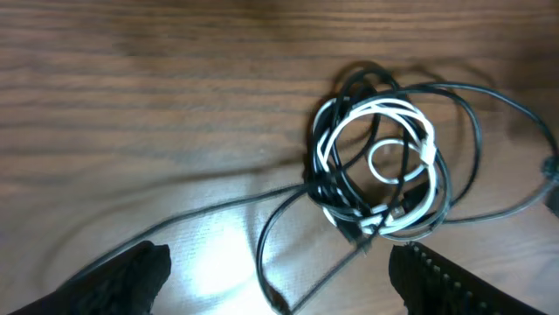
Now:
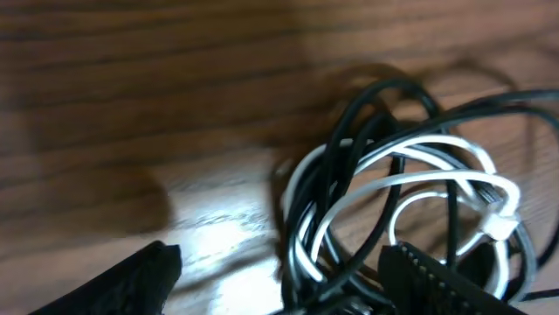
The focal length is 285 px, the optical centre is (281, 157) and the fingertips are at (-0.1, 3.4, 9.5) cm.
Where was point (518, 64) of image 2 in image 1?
[451, 73]
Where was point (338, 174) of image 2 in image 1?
[341, 115]
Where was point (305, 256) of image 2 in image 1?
[321, 155]
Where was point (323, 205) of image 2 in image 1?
[333, 129]
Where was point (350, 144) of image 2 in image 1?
[349, 100]
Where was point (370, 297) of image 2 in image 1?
[349, 192]
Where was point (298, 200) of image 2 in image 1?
[320, 126]
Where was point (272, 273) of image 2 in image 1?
[300, 173]
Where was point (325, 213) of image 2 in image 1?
[333, 131]
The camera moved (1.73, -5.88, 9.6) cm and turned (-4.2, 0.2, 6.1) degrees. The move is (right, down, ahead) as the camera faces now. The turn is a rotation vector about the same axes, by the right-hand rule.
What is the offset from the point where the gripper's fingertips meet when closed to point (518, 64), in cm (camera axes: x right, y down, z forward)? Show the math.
Same point in image 1: (451, 73)
Lens distortion: small
Without the rotation = (451, 73) rotated by (4.2, -0.2, -6.1) degrees = (443, 32)
Parallax in x = 443 - 518 = -75 px
Pixels from centre = 443 - 281 = 162 px
Depth = (focal length * move right - pixels from centre * move ahead) / parallax = (285 * 1.73 - 162 * 9.6) / (-75) = (493.05 - 1555.2) / (-75) = -1062.15 / (-75) = 14.2 cm
Right of the camera: about 12.0 cm
Down from the camera: about -4.8 cm
From the fingertips = (right, down, depth) - fingertips = (12.0, -4.8, 14.2) - (-0.1, 3.4, 9.5) = (12.1, -8.2, 4.7) cm
Between the fingers? no
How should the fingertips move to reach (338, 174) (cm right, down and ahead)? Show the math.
Same point in image 1: (341, 115)
Lens distortion: small
Without the rotation = (341, 115) rotated by (4.2, -0.2, -6.1) degrees = (335, 87)
Parallax in y = 87 - 174 = -87 px
Pixels from centre = 87 - 157 = -70 px
Depth = (focal length * move down - pixels from centre * move ahead) / parallax = (285 * (-5.88) - (-70) * 9.6) / (-87) = (-1675.8 - (-672)) / (-87) = -1003.8 / (-87) = 11.5 cm
Right of the camera = (x - centre x) * depth / focal length = (338 - 281) * 11.5 / 285 = 2.3 cm
Down from the camera = (y - centre y) * depth / focal length = (174 - 157) * 11.5 / 285 = 0.7 cm
From the fingertips = (right, down, depth) - fingertips = (2.3, 0.7, 11.5) - (-0.1, 3.4, 9.5) = (2.4, -2.7, 2.0) cm
Between the fingers? no
